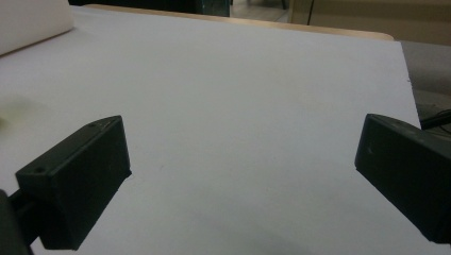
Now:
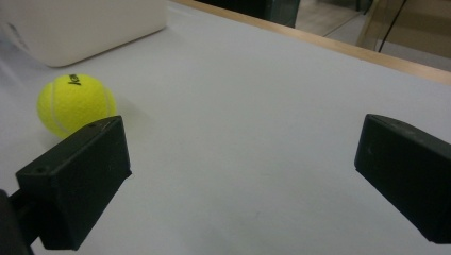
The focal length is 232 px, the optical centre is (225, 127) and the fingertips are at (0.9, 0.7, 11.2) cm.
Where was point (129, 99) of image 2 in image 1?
[27, 96]
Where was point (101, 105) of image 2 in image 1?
out of view
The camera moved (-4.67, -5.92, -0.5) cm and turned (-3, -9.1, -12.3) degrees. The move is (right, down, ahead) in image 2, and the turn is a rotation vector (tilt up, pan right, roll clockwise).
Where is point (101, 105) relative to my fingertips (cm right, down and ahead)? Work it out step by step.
In image 1: out of view, so can't triangulate
Depth ~ 21.8 cm
Right of the camera = (x - centre x) * depth / focal length = (101 - 225) * 21.8 / 232 = -11.7 cm
Down from the camera = (y - centre y) * depth / focal length = (105 - 127) * 21.8 / 232 = -2.1 cm
Offset = (right, down, depth) - fingertips = (-11.7, -2.1, 21.8) - (0.9, 0.7, 11.2) = (-12.6, -2.8, 10.6) cm
Between the fingers? no
